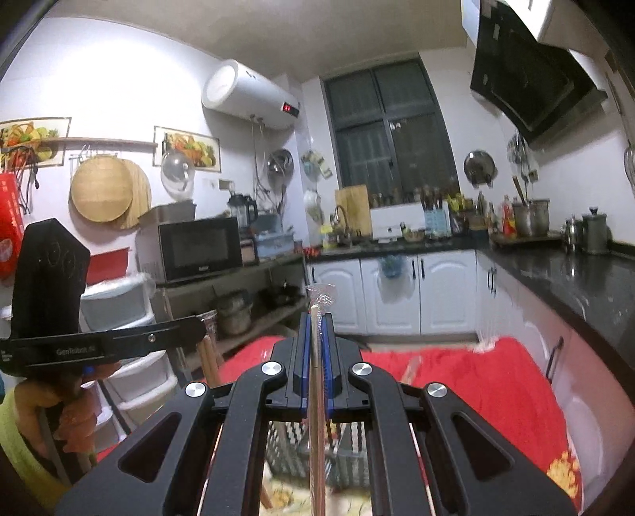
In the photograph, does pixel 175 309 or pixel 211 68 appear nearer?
pixel 175 309

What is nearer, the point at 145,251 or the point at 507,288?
the point at 507,288

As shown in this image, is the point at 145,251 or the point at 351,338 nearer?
the point at 145,251

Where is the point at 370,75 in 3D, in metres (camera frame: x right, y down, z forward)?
(0.584, -1.996, 2.028)

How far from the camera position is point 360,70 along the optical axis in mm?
2034

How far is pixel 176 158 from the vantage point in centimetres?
125.2

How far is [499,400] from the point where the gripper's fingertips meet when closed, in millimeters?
429

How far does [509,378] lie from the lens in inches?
13.06

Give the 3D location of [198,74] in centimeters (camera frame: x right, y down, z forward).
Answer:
(-93.6, -148.3, 134.1)

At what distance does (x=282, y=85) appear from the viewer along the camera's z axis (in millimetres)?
2046

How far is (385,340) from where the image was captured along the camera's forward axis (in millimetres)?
1729

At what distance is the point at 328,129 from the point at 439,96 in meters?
1.17

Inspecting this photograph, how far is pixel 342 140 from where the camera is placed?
7.676 feet

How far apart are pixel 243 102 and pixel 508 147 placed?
2145 millimetres

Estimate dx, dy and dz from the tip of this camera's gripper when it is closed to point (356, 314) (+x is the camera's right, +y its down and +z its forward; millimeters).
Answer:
(308, 371, 1666)

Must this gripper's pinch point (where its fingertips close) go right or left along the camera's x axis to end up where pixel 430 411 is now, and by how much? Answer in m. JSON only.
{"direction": "right", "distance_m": 0.033}

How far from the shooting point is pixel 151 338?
12.1 centimetres

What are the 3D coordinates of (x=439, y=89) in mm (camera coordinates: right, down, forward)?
(1159, -1601, 1650)

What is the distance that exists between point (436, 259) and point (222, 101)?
181.1 centimetres

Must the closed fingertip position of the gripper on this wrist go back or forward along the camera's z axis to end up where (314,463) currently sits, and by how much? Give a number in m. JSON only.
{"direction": "back", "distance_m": 0.041}

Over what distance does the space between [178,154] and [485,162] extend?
2.32 metres

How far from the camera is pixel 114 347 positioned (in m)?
0.10

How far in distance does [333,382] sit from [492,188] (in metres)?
2.23

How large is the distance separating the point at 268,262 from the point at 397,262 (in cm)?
82.7

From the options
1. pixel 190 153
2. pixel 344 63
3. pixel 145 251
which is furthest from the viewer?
pixel 344 63

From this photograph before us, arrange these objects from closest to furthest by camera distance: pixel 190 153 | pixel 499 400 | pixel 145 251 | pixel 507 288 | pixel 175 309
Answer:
pixel 499 400
pixel 507 288
pixel 145 251
pixel 175 309
pixel 190 153

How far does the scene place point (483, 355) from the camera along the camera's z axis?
1.473 ft
